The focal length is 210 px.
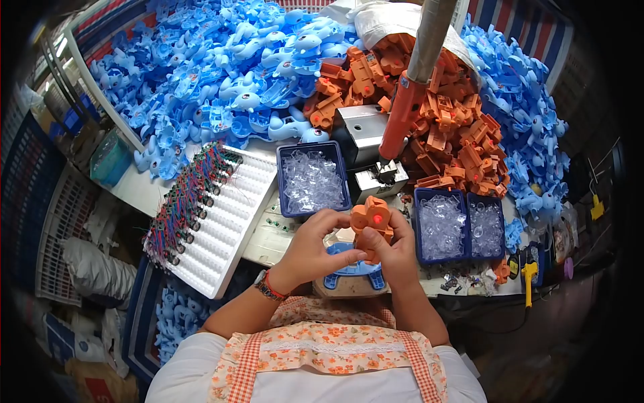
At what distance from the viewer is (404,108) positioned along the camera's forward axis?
22.6 centimetres

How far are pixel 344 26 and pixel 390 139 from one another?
52.7 cm

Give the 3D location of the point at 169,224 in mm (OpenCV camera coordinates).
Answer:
(-325, 69, 389)

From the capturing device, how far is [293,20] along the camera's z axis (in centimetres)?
44.7

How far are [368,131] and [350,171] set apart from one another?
0.091 m

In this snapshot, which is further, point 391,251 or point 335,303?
point 335,303

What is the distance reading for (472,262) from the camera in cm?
39.0

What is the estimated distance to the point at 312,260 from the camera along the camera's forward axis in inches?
10.21

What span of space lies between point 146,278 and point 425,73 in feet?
3.775

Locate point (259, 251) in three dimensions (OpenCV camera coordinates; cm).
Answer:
(-11.2, 12.4, 42.7)

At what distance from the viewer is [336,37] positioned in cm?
41.3

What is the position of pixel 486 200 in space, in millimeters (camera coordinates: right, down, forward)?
(466, 15, 396)

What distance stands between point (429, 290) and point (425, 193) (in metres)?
0.223

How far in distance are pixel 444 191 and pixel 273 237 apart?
40.9cm

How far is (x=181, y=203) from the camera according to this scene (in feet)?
1.358

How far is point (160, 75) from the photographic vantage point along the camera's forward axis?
0.609 metres

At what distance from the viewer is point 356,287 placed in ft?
1.158

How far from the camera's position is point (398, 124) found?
10.07 inches

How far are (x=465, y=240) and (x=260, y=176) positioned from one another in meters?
0.513
